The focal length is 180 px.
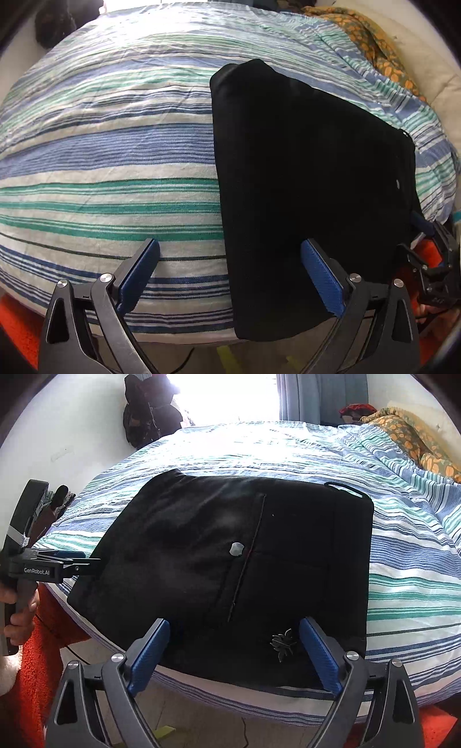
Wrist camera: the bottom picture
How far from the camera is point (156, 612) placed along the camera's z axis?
138mm

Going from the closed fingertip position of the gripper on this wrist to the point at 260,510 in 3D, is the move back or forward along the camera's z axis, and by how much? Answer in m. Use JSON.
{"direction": "forward", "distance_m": 0.037}

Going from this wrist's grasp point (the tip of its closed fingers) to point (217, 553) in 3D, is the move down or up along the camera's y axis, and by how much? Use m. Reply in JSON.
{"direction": "up", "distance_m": 0.053}

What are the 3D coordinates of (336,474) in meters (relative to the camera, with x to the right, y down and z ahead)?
(0.273, -0.255, 0.353)

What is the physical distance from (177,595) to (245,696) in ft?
0.34

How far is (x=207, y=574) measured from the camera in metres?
0.15

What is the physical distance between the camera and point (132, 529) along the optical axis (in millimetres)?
203

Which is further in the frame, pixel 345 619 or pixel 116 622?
pixel 116 622

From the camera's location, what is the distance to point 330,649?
72 millimetres

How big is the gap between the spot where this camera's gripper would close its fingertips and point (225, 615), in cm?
0.8

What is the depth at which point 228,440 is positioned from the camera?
0.70 m

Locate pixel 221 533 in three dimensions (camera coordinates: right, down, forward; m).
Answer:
(-0.011, -0.037, 0.168)

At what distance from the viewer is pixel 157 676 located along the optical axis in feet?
0.44

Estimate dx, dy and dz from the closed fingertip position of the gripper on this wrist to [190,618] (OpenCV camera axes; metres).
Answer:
(-0.034, 0.001, 0.005)

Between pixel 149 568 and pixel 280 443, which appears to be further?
pixel 280 443

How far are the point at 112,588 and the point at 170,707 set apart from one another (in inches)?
21.21

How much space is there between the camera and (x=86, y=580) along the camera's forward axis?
0.17m

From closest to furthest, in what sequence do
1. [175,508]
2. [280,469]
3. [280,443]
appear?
[175,508]
[280,469]
[280,443]

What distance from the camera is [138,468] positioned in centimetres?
55.1

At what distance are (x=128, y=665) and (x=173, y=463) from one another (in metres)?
0.62

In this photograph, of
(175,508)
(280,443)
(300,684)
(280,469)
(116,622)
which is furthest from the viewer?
(280,443)

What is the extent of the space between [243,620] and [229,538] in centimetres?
7.6

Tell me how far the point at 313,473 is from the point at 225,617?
1.353 ft

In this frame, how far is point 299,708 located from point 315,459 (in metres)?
0.62

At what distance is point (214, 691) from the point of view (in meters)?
0.12

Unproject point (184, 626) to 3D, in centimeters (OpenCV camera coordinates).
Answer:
(-3.9, 4.4, 13.3)

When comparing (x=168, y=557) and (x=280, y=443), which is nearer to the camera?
(x=168, y=557)
